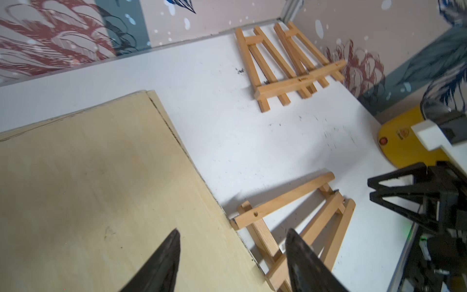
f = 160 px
| depth of the easel @ (x=250, y=220) (cm) | 27 |
| L/R offset to the easel @ (x=250, y=220) (cm; count right as positive) | 3 |
| fingertips to the plywood sheet @ (x=103, y=184) (cm) | 25 |
